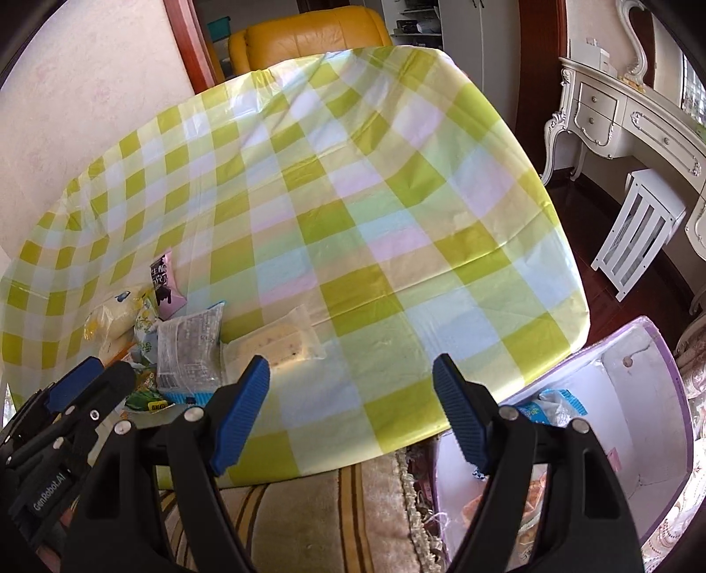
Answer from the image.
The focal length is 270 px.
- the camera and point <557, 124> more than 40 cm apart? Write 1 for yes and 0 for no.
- 1
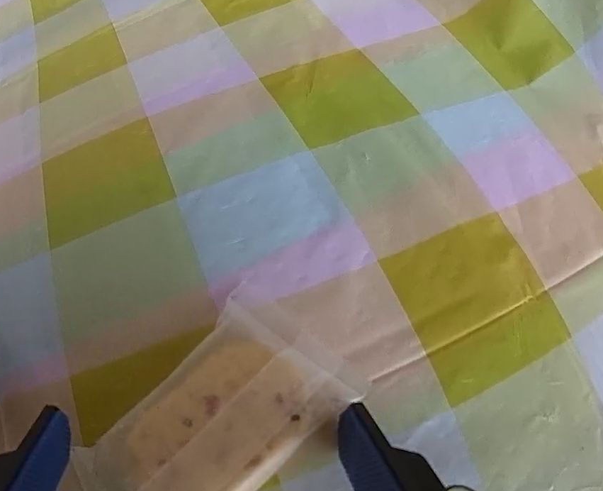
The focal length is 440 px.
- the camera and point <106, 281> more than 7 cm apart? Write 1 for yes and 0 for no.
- 1
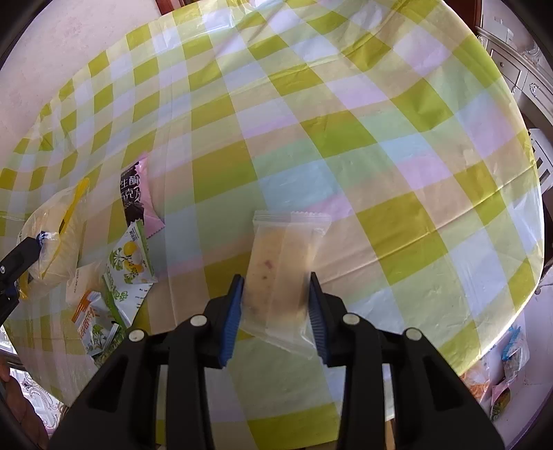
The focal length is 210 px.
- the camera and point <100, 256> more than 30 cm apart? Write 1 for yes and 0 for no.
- 0
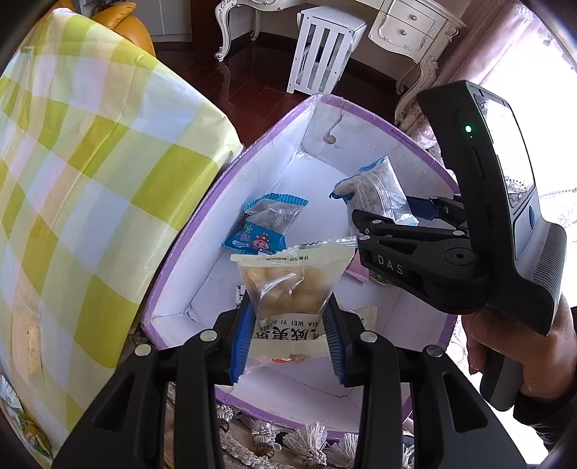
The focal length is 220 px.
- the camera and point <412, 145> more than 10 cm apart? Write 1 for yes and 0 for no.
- 1
